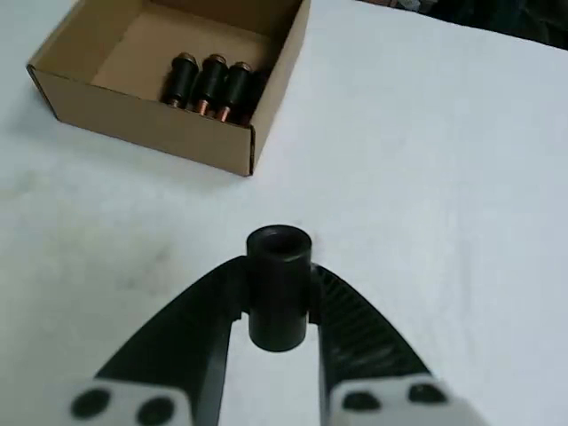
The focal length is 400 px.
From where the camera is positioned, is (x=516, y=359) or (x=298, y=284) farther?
(x=516, y=359)

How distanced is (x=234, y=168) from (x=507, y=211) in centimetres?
22.3

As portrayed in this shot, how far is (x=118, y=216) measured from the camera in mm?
280

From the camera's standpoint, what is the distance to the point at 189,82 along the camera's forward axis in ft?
1.12

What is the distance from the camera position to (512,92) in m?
0.40

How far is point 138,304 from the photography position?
25.4cm

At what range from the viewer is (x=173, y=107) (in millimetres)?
268

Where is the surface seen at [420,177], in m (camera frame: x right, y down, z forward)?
(0.107, -0.030, 0.334)

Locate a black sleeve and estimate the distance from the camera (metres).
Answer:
[280, 267], 0.123 metres

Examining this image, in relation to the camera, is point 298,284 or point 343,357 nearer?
point 343,357

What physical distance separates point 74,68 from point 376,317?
0.32 m

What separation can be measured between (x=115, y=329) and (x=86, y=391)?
18.6 centimetres

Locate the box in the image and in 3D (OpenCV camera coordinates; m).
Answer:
(134,133), at (-0.117, -0.060, 0.300)

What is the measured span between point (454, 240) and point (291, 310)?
216 millimetres

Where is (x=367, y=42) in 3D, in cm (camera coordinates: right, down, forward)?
(7.8, -17.4, 40.8)

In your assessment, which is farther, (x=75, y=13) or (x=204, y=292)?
(x=75, y=13)

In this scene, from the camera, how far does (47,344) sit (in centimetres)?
23.5

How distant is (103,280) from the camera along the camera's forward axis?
25.8 centimetres

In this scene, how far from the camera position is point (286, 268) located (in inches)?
4.85
